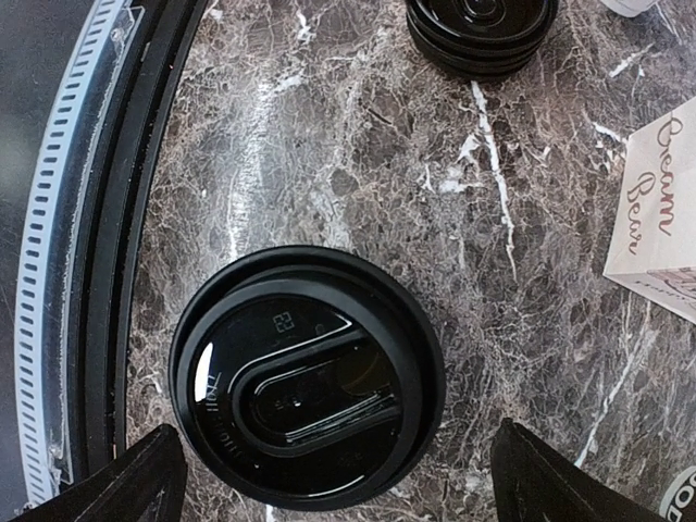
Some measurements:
(1) checking depth order, point (x=163, y=386) or the lid @ (x=308, y=381) nearer the camera? Reply in plain English.
Solution: In the depth comparison of point (x=163, y=386) and the lid @ (x=308, y=381), the closer one is the lid @ (x=308, y=381).
(2) Please compute the straight-line distance between point (x=385, y=370) and the lid @ (x=308, y=381). Reply in plain English.
Solution: Between point (x=385, y=370) and the lid @ (x=308, y=381), the distance is 0.02 m.
(3) the depth at point (x=266, y=48)? Reply in plain English.
Solution: The camera sees point (x=266, y=48) at a depth of 0.23 m.
(4) How far back from the lens is point (x=385, y=370)? Reply in plain English.
Solution: The depth of point (x=385, y=370) is 0.10 m.
(5) Find the distance between point (x=502, y=54) and the camera. Reply in plain English.
Solution: Seen from the camera, point (x=502, y=54) lies at a depth of 0.17 m.
(6) Give me the depth of point (x=461, y=439). Reply in plain English.
Solution: As far as I can tell, point (x=461, y=439) is 0.21 m from the camera.
(7) How far does the camera sit from point (x=601, y=114)? Reply in plain English.
Solution: The scene depth at point (x=601, y=114) is 0.21 m.
(8) How far off is point (x=138, y=62) from whoever took this picture? Reply in plain English.
Solution: From where the picture was taken, point (x=138, y=62) is about 0.23 m away.
